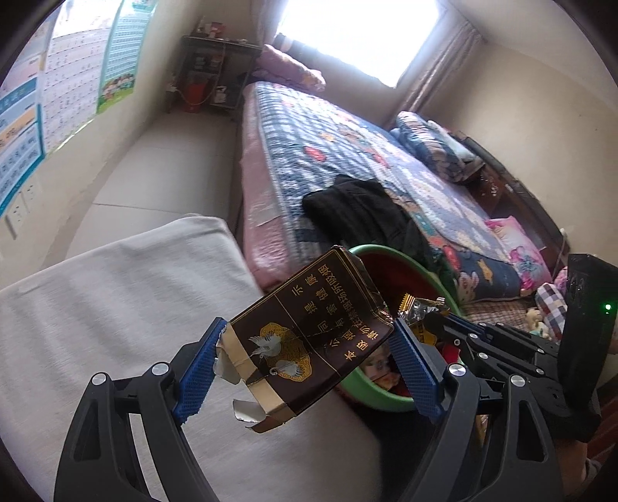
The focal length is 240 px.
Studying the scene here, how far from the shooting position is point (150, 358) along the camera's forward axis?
0.22 meters

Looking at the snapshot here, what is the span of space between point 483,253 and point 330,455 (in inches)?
43.85

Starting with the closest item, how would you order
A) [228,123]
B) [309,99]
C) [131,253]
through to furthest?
1. [131,253]
2. [309,99]
3. [228,123]

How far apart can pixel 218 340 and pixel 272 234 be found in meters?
0.33

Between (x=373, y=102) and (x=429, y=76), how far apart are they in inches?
31.12

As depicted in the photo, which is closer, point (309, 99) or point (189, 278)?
point (189, 278)

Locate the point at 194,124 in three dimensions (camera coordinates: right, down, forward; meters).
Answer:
(-0.908, -1.066, 1.497)

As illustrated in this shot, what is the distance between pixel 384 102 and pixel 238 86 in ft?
5.27

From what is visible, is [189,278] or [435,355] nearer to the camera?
[435,355]

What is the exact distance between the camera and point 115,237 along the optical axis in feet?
2.33

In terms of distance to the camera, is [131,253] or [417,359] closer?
[417,359]

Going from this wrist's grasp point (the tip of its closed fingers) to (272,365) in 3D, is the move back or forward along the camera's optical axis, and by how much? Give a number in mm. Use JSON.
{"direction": "back", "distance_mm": 39}

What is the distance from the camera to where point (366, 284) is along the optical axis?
0.360ft

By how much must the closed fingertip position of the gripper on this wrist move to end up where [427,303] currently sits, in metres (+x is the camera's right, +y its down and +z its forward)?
(0.101, 0.002, 0.053)

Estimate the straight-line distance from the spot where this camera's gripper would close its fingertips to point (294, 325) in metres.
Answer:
0.03

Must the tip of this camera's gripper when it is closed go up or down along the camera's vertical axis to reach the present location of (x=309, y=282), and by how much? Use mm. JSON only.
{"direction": "up", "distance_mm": 25}

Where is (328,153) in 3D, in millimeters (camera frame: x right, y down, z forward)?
(63, -354, 731)

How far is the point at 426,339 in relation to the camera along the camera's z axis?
7.11 inches

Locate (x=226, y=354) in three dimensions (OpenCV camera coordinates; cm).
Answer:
(-3.6, 4.1, 9.5)

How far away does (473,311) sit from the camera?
0.70 m

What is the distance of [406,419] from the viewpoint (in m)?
0.29

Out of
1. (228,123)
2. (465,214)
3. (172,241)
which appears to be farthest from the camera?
(228,123)

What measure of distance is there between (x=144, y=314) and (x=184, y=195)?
3.100ft

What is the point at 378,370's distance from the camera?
350 millimetres

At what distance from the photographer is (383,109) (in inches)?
88.54

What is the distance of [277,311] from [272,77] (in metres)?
2.00

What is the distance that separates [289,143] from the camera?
0.63m
